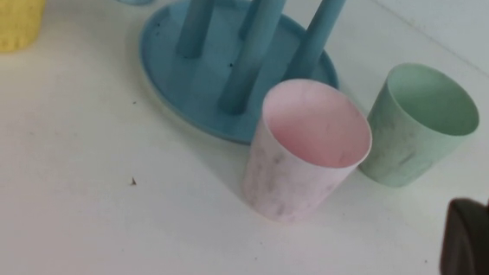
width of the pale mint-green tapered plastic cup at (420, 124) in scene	6.9 cm.
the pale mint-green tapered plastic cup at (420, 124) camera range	38.0 cm.
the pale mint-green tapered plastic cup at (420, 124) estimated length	10.3 cm.
